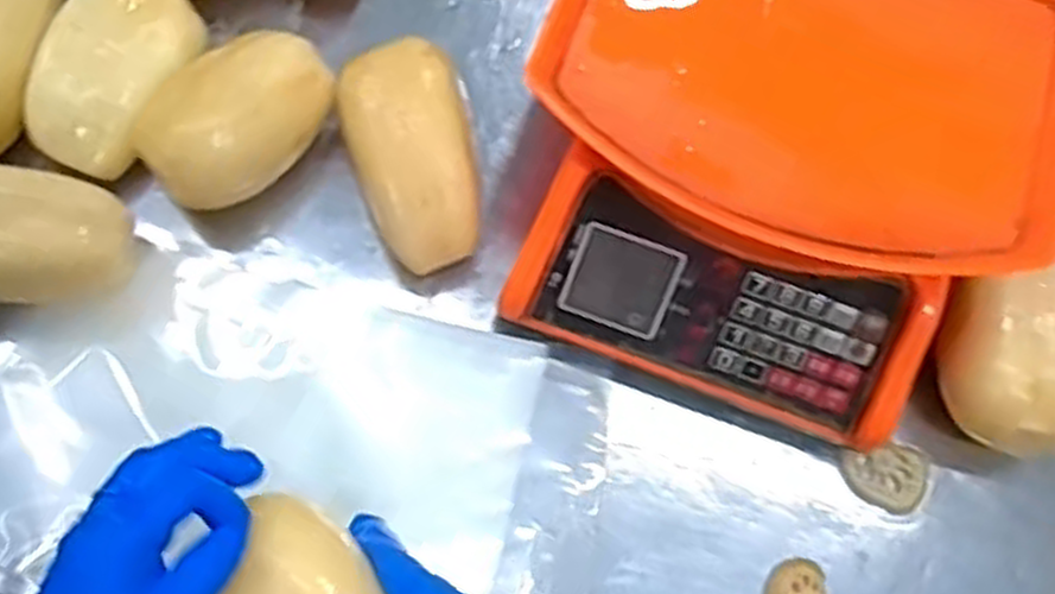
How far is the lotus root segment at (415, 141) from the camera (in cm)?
58.3
